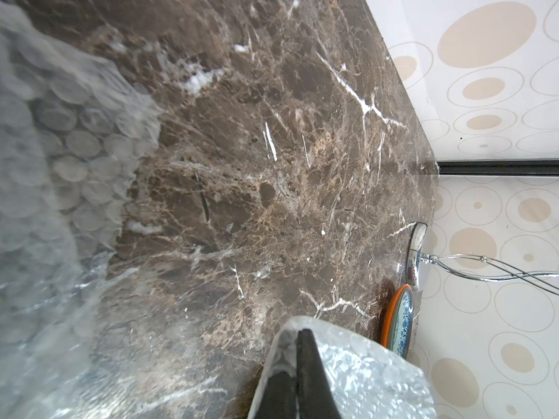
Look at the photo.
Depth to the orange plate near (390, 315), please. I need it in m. 0.368 m
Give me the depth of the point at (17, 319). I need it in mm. 88 mm
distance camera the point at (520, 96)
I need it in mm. 378 mm
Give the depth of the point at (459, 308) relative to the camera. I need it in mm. 609 mm
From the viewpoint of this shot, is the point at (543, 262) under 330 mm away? no
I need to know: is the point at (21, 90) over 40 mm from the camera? yes
